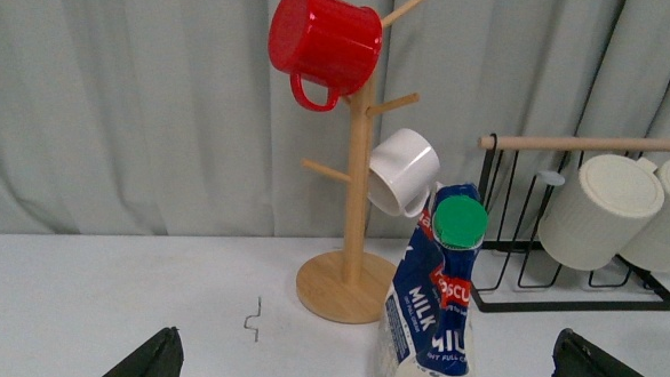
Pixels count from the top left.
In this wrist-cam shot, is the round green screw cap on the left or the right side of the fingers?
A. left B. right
B. right
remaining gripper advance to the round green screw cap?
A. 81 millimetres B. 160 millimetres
B. 160 millimetres
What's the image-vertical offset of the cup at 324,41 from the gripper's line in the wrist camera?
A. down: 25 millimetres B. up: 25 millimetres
B. up: 25 millimetres
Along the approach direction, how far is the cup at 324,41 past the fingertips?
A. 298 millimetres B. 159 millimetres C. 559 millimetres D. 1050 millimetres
A. 298 millimetres
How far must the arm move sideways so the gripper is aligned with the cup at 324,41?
Left: 4 millimetres
